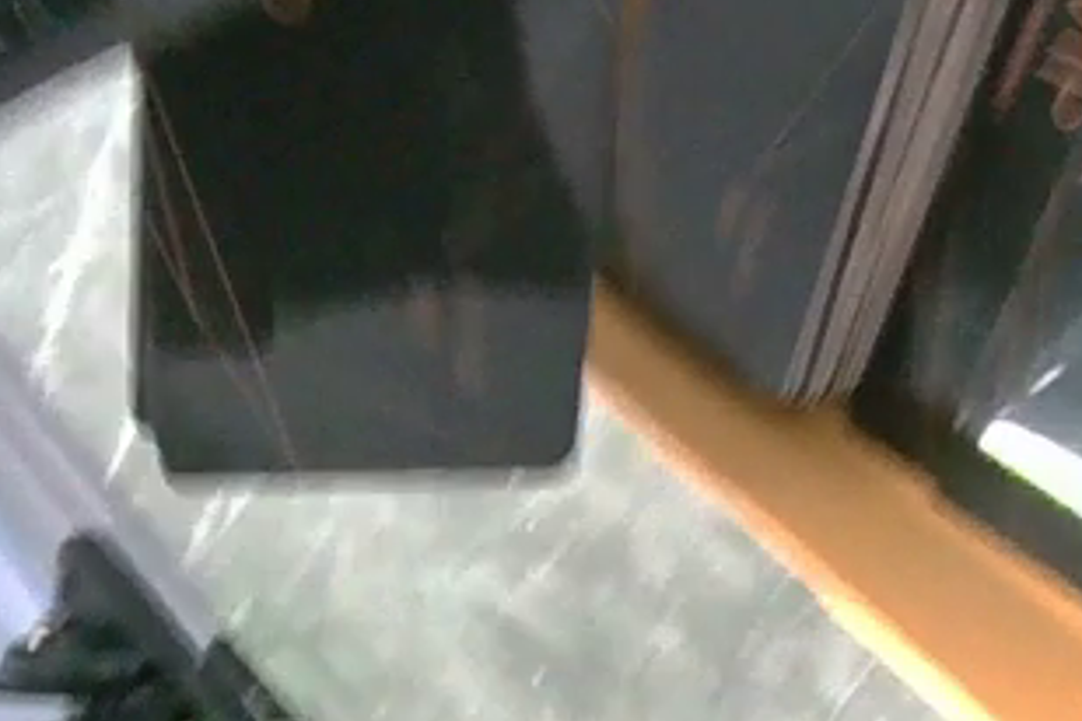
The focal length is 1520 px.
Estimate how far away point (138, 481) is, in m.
0.480
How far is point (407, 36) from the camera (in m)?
0.169
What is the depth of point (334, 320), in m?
0.183
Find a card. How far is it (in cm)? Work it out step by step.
Location: (379, 127)
Edge pixels: (148, 105), (611, 105)
Apparent span = 611 − 148 = 463 px
True span ≈ 5.2 cm
Distance = focal length × true span ÷ apparent span = 1520 × 5.2 ÷ 463 = 17.1 cm
